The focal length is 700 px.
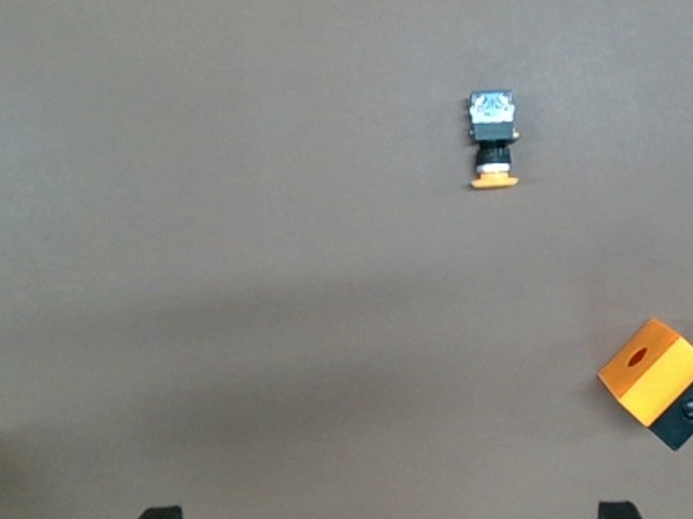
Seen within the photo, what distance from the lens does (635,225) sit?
22.96 inches

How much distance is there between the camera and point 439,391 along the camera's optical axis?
2.055 feet

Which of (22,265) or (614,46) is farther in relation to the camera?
(22,265)

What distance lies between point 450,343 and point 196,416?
24.0 cm

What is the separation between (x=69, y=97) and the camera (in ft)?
2.077

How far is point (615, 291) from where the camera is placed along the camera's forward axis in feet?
1.946

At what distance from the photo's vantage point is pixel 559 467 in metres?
0.622

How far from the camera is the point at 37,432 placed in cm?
68.0

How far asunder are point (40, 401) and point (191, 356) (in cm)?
14.6

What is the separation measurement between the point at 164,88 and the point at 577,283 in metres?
0.394

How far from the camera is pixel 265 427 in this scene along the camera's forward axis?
0.652m

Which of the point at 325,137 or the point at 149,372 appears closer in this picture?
the point at 325,137

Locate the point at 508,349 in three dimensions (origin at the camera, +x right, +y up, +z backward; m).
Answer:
(0.145, -0.080, -0.613)

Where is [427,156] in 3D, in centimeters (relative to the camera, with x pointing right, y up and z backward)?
(7.0, 8.8, -59.9)

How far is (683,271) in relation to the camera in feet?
1.913

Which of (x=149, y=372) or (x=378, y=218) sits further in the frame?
(x=149, y=372)

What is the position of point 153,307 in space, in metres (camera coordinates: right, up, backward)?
(-0.169, -0.043, -0.649)

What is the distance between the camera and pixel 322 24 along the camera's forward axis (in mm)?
595

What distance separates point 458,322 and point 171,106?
0.309 m

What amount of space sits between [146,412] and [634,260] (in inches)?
18.05

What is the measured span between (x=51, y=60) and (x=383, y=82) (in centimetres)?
28.3
